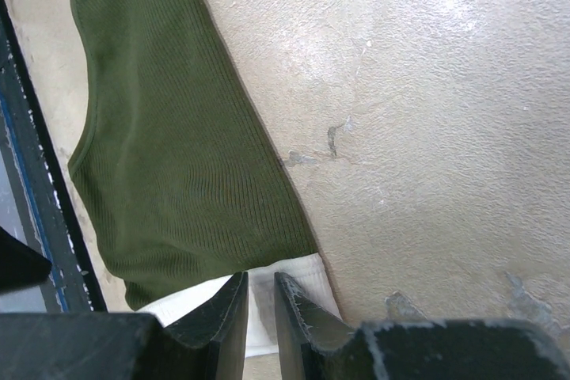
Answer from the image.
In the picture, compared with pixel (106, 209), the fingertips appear lower.
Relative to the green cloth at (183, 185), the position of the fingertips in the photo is lower.
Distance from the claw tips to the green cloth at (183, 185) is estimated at 6.7 centimetres.
